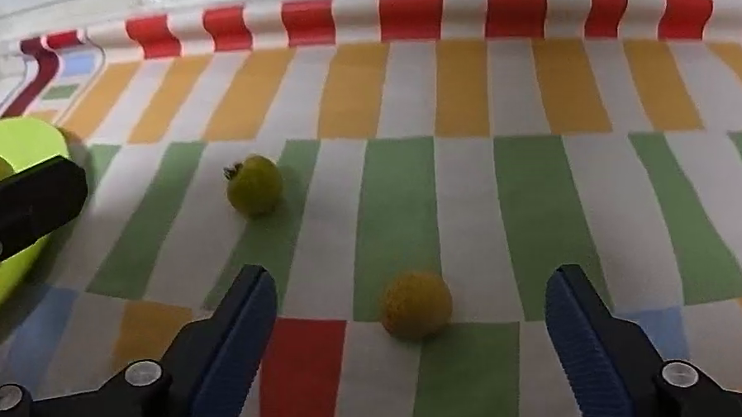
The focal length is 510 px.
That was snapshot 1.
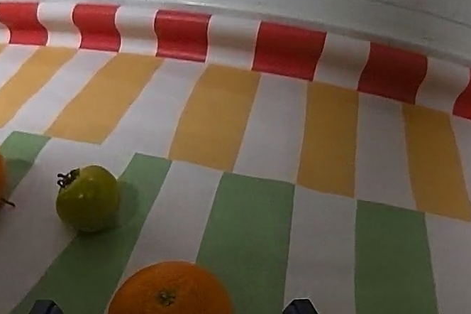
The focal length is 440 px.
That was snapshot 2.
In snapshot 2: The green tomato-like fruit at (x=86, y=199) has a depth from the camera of 7.1 inches.
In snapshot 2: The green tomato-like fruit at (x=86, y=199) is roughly 1.1 inches across.
